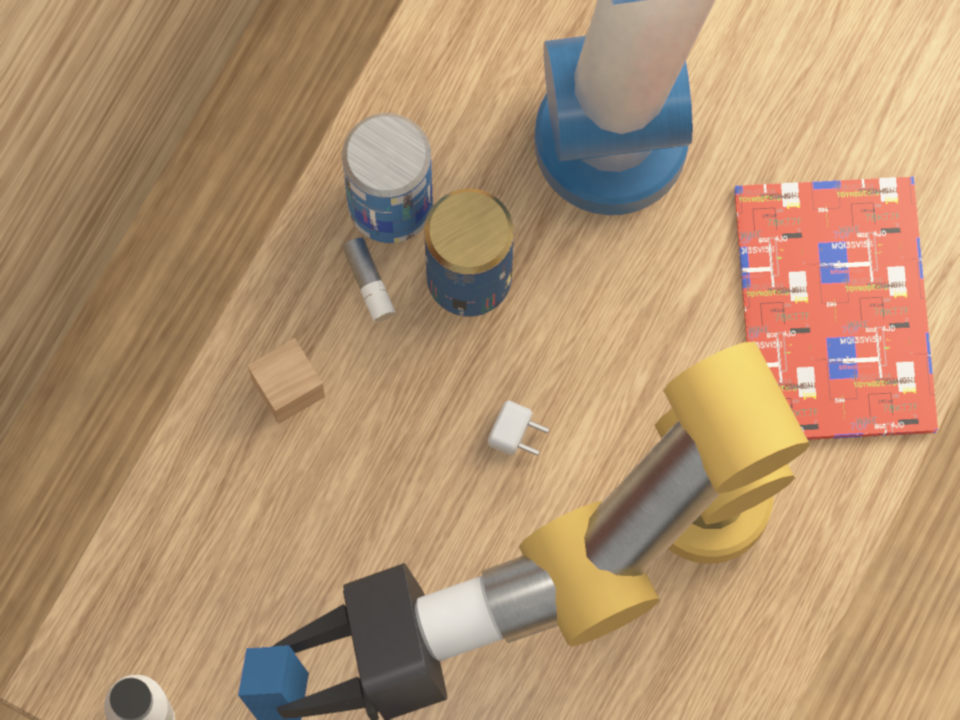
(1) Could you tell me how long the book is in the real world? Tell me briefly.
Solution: close to 0.20 metres
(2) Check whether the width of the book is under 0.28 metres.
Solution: yes
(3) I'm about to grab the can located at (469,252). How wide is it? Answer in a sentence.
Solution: It's about 0.06 metres across.
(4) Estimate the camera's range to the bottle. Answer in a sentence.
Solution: Its depth is about 2.24 metres.
